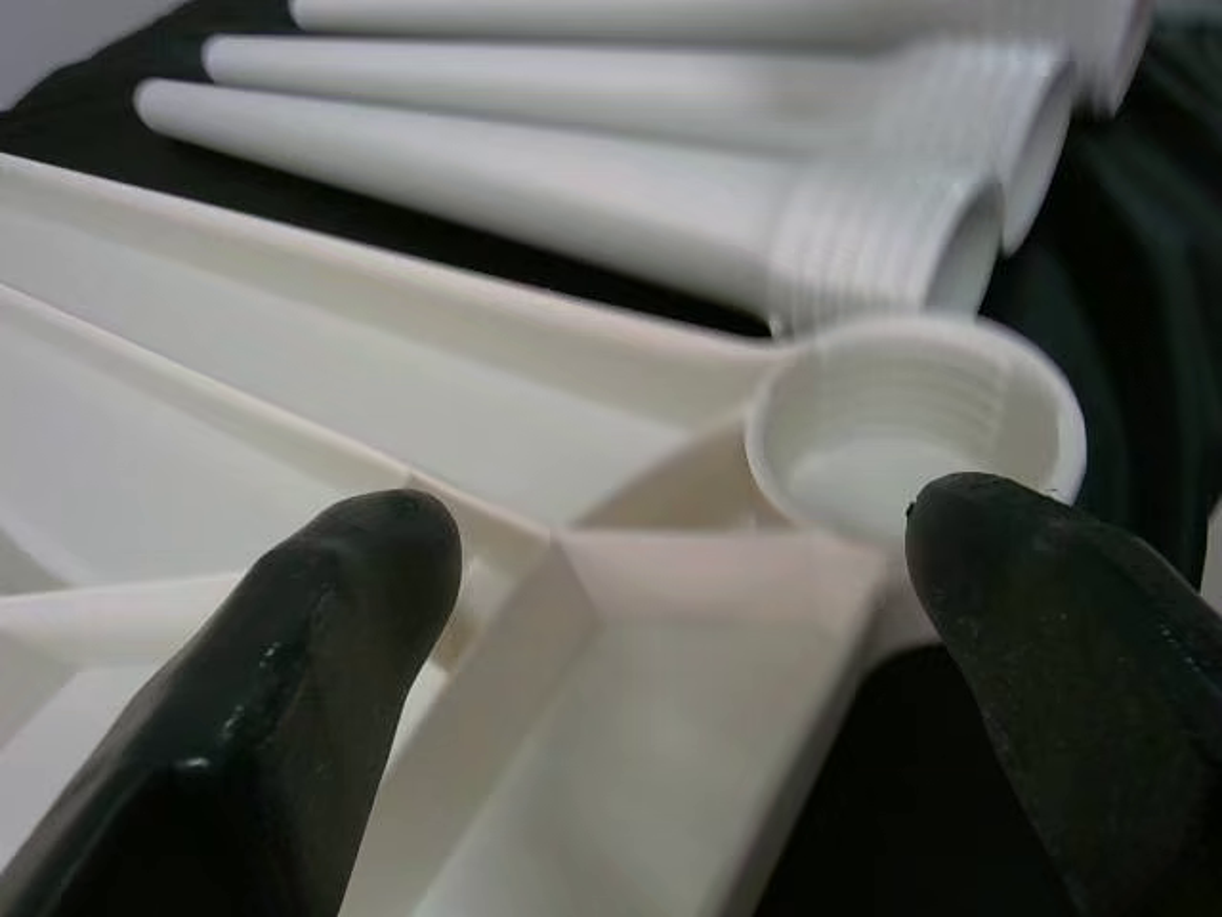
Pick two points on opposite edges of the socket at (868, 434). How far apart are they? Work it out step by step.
Physical size: about 6.0 cm
Edge pixels: (751, 465), (1067, 384)
Size in pixels = sqrt((1067 - 751)^2 + (465 - 384)^2) = 326 px
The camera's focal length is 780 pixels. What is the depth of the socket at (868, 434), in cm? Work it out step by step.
Distance from the camera = focal length * physical size / size in pixels = 780 * 6.0 / 326 = 14.4 cm
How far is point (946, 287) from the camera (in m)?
0.185
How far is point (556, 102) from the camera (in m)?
0.271
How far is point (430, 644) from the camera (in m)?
0.097
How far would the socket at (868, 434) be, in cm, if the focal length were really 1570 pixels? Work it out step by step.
Distance from the camera = focal length * physical size / size in pixels = 1570 * 6.0 / 326 = 28.9 cm
